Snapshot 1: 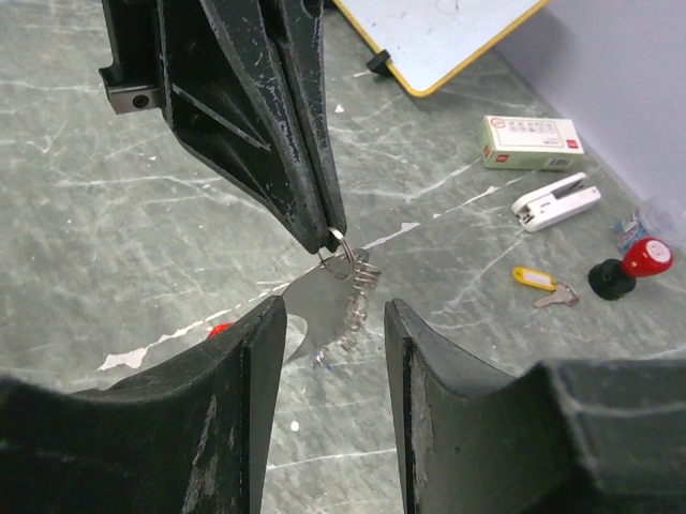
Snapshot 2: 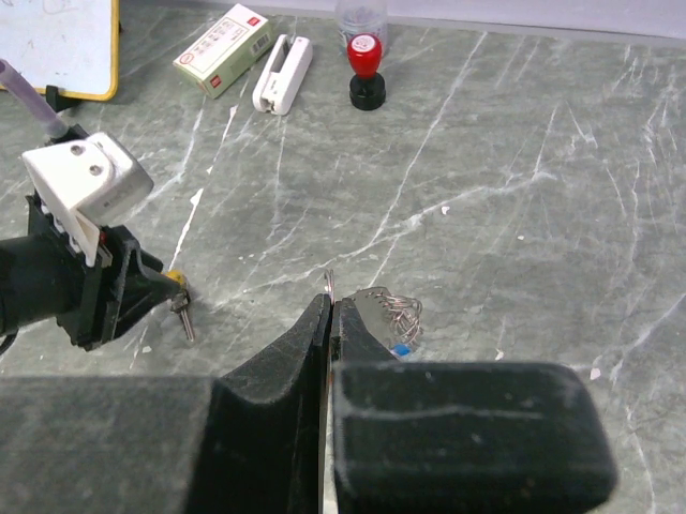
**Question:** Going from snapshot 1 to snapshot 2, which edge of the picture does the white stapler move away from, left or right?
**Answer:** right

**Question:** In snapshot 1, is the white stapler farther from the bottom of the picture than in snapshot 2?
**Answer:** no

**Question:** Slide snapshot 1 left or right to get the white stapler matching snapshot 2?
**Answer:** left

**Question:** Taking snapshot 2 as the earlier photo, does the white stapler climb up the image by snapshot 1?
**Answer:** no

